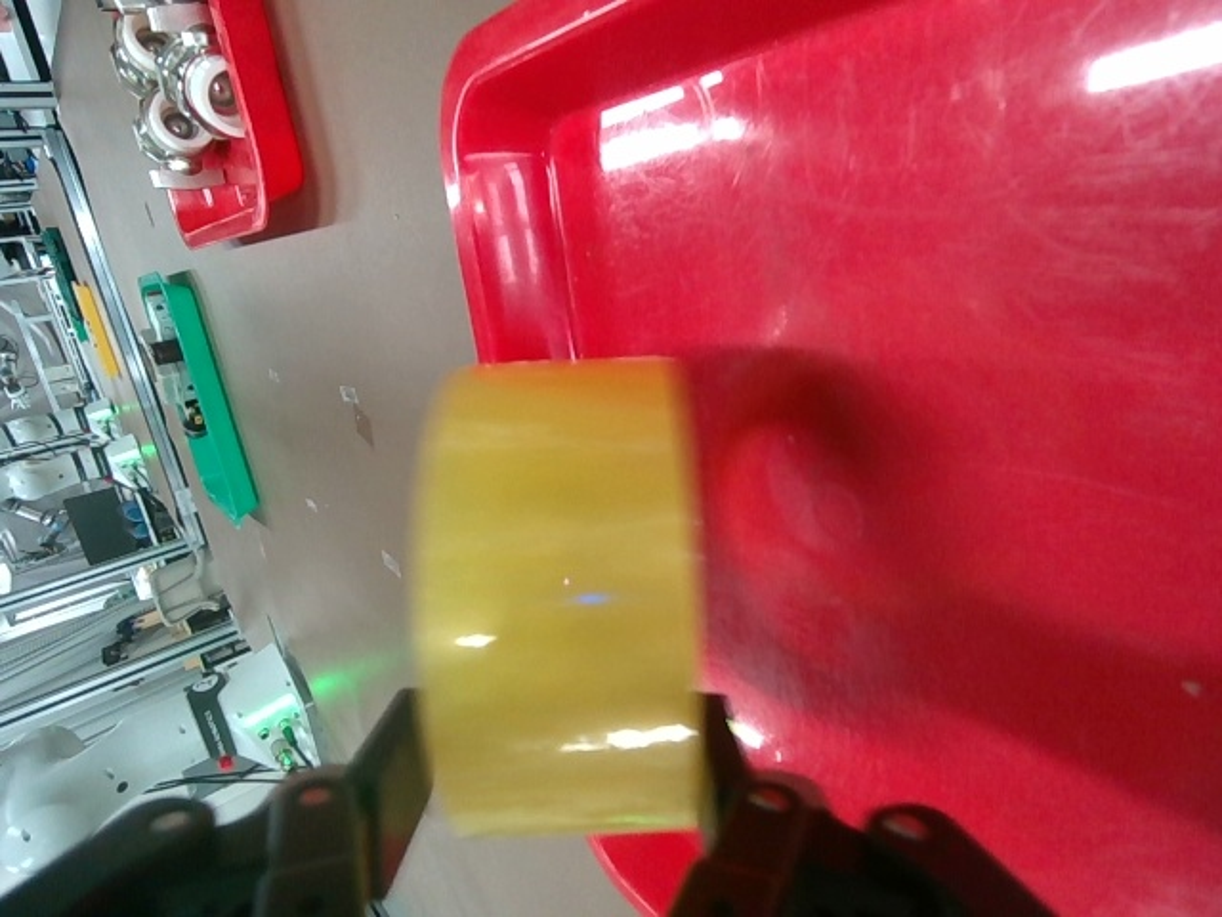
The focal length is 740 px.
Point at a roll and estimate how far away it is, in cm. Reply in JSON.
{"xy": [554, 610], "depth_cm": 12.7}
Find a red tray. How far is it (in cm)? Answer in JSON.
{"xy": [913, 228], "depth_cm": 15.4}
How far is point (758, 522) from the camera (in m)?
0.219
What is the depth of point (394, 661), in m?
0.637
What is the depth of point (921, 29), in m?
0.141
